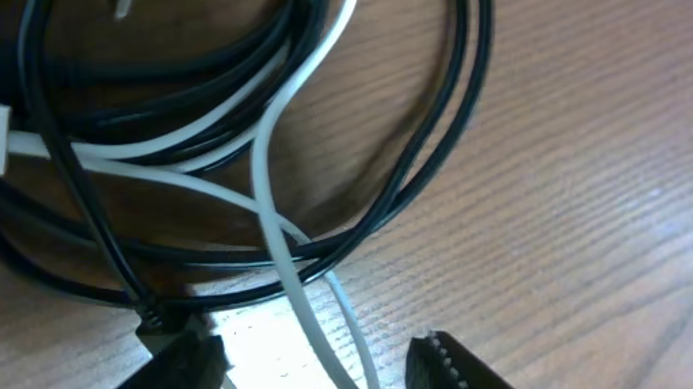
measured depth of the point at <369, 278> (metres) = 0.141
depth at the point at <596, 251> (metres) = 0.177
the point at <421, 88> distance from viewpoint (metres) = 0.140
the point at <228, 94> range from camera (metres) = 0.116
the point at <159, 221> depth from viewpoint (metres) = 0.114
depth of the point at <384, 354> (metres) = 0.146
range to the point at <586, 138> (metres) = 0.169
